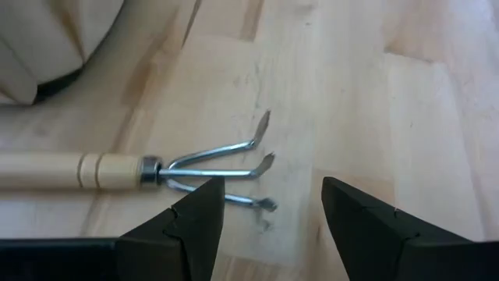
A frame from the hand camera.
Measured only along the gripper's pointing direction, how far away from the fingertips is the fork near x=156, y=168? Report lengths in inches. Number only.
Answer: 0.3
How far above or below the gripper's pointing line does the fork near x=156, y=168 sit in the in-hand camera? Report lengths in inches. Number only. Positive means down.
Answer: -0.2
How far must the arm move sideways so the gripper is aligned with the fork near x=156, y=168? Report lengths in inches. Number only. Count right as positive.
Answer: -2.1
